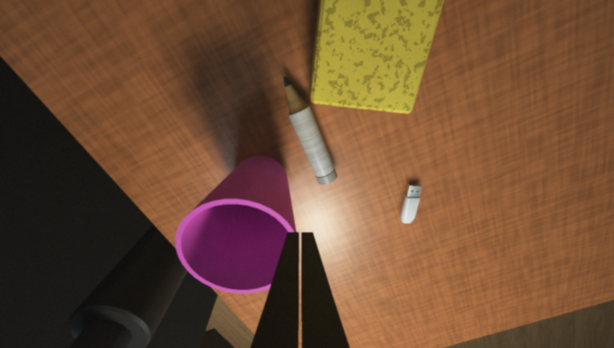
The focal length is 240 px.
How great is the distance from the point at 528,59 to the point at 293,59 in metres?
0.182

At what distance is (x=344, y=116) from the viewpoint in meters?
0.198

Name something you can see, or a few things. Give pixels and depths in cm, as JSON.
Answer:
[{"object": "sponge", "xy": [371, 52], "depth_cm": 14.4}, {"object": "cup", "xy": [239, 231], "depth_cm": 18.9}, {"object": "plug", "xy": [410, 203], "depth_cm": 22.6}, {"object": "marker", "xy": [309, 135], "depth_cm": 18.5}]

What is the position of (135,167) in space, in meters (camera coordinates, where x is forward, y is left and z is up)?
(0.211, 0.153, 0.005)

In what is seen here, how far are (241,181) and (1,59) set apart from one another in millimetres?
577

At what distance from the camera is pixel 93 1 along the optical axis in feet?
0.525

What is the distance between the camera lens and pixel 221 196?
0.418 ft

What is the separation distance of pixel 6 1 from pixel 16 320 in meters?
0.376

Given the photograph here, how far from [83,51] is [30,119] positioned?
0.389m

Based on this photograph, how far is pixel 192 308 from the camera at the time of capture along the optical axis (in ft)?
1.851

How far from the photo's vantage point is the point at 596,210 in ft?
0.811

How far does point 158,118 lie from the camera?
19.4 centimetres

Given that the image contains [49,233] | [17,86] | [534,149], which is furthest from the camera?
[17,86]

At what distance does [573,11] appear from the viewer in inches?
6.74

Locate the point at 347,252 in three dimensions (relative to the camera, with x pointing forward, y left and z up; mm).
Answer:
(261, -44, -87)

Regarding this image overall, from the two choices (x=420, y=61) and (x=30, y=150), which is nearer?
(x=420, y=61)

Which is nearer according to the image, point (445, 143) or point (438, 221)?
point (445, 143)

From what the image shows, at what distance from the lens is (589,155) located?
220mm
